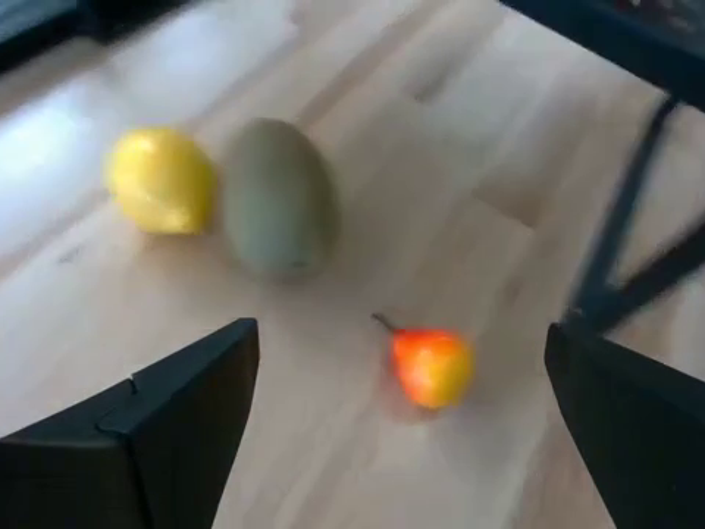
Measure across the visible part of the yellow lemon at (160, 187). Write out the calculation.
Real span ≈ 4.4 cm
Opposite edges: (160, 127), (160, 232)
Span in the image = 232 − 127 = 105 px
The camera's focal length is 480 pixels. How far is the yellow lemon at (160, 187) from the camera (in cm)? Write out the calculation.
Depth = focal length × real span / span in the image = 480 × 4.4 / 105 = 20.1 cm
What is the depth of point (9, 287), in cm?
19.2
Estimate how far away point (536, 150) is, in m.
0.29
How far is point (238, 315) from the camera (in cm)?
20.4
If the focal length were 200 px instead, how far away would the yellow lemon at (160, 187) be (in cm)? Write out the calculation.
Depth = focal length × real span / span in the image = 200 × 4.4 / 105 = 8.4 cm
